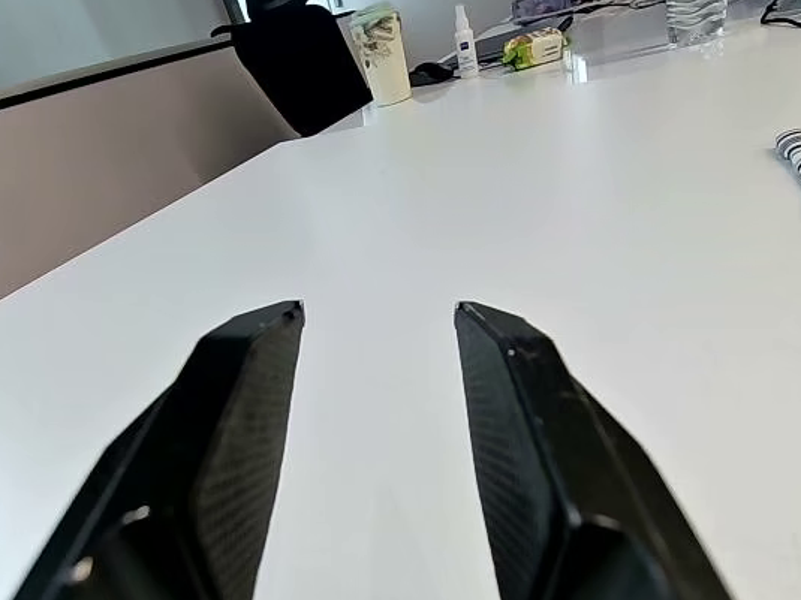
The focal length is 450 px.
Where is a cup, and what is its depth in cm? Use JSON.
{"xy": [384, 51], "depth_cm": 78.2}
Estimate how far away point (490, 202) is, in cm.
34.2
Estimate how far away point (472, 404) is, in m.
0.087
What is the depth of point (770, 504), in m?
0.122
